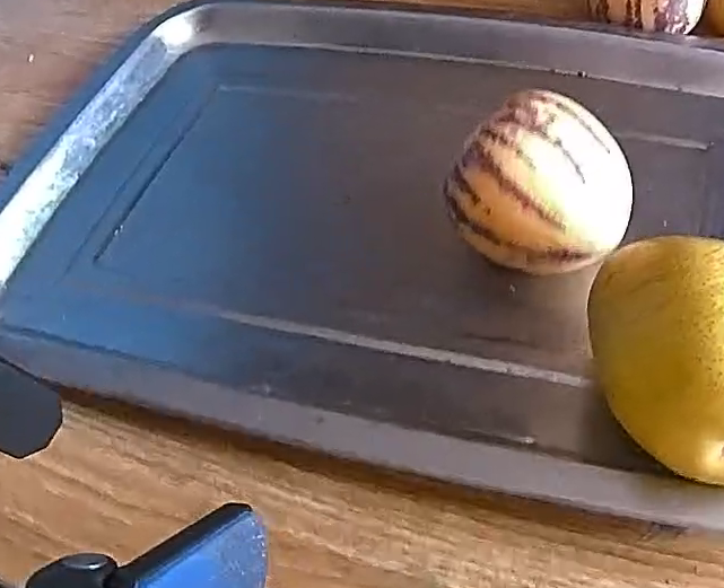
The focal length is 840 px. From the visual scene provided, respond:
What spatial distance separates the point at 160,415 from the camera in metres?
0.24

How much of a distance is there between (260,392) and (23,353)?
79 mm

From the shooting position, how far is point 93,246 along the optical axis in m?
0.30

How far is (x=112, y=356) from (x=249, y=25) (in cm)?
17.7

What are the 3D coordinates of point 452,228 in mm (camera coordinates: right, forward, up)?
(29, 274, 21)

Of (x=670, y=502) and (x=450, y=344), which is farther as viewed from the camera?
(x=450, y=344)

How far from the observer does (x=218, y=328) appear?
10.28 inches

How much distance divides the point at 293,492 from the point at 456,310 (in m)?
0.07

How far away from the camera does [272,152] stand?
12.35 inches

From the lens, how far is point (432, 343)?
0.24m

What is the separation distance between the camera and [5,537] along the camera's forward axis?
0.23m

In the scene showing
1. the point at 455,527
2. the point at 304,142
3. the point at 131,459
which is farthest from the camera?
the point at 304,142

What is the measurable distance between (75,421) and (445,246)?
0.13 m

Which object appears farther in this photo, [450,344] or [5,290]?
[5,290]

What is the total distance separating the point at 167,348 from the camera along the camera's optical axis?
26.0cm

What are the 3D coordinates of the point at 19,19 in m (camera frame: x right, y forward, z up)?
(-0.199, 0.434, 0.151)

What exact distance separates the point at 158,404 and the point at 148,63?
0.621 feet

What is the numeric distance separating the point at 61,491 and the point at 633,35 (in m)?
0.26

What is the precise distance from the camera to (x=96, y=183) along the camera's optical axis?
0.32 m

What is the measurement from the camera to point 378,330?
251mm

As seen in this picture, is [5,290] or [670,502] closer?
[670,502]

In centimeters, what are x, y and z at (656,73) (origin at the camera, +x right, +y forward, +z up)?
(11.2, 30.6, 8.7)

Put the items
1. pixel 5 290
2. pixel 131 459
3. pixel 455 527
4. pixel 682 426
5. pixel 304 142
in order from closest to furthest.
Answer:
pixel 682 426, pixel 455 527, pixel 131 459, pixel 5 290, pixel 304 142
